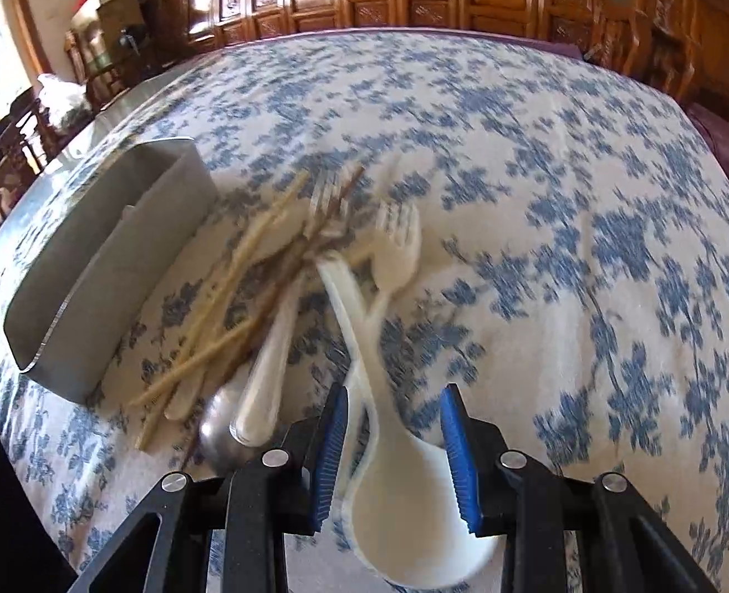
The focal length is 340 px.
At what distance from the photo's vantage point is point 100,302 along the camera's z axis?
0.555 feet

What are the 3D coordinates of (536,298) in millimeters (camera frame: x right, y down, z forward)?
(91, 1, 166)

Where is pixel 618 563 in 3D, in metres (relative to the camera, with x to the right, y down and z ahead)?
(0.045, 0.048, 0.034)

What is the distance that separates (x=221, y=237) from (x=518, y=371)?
0.207m

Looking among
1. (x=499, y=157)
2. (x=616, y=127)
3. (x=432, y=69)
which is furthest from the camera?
(x=432, y=69)

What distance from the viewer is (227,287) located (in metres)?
0.181

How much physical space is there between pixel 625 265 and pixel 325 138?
257 millimetres

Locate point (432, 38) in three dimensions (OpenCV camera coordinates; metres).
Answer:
(0.105, -0.448, 0.458)

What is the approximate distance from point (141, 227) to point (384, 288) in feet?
0.541

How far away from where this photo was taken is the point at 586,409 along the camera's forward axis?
12.9 centimetres

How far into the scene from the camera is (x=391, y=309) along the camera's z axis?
0.573 feet

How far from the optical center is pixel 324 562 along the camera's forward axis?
0.365ft

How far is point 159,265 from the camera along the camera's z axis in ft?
0.698

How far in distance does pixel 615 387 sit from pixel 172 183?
29.5 centimetres

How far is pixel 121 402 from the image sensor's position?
0.544 feet

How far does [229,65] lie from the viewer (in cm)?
53.3

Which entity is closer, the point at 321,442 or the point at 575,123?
the point at 321,442

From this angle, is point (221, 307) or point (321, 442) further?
point (221, 307)

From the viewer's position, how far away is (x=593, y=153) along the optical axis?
234 millimetres

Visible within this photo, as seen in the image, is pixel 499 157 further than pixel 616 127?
No

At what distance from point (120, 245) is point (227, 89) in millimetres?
393

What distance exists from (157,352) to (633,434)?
0.878 ft

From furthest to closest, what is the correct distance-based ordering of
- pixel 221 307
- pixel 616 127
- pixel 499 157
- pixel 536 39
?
pixel 536 39, pixel 616 127, pixel 499 157, pixel 221 307
